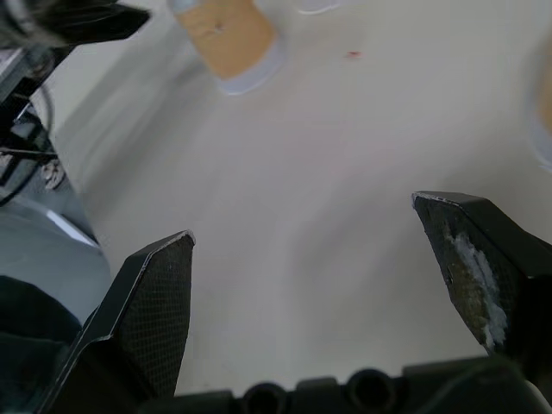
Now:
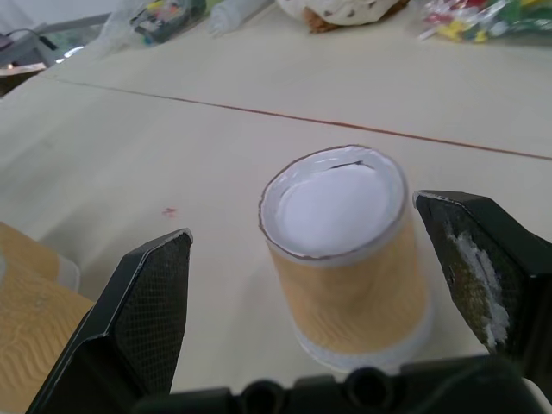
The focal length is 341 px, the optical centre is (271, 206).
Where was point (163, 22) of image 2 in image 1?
out of view
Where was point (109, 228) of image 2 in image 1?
[302, 86]
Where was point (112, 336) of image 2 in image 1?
on the gripper
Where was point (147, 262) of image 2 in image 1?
on the gripper
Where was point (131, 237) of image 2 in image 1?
[326, 93]
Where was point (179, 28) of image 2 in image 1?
out of view
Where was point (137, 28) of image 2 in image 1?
out of view
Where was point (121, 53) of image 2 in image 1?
out of view
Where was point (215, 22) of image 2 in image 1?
out of view
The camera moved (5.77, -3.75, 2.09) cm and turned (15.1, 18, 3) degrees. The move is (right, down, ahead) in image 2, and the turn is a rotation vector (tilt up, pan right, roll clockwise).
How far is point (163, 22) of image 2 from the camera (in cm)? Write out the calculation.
In image 1: out of view, so can't triangulate
Depth by eye: about 54.2 cm
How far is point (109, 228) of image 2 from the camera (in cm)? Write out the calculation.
In image 1: (302, 86)
Lens distortion: small
With the camera's turn undone = (302, 86) rotated by (-15.1, -18, -3) degrees = (190, 181)
Disparity in x = 190 - 109 = 81 px
Pixels from centre = 190 - 271 = -81 px
Depth = (focal length * move right - pixels from centre * move ahead) / disparity = (341 * 5.77 - (-81) * 2.09) / 81 = (1967.57 - (-169.29)) / 81 = 2136.86 / 81 = 26.4 cm
